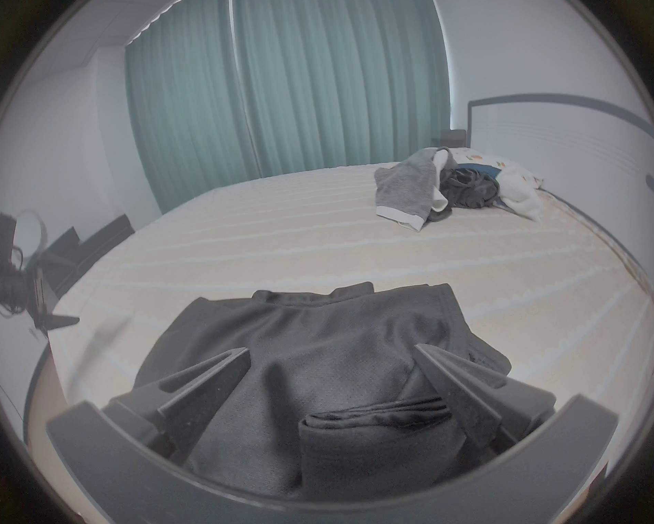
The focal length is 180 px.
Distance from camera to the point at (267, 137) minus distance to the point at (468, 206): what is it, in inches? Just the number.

37.0

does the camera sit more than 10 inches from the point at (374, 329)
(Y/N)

N

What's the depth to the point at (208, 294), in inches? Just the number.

8.8

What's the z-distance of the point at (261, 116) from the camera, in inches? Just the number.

46.6

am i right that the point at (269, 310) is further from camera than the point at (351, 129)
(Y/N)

N

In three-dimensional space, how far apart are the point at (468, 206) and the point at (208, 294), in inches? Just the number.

22.2

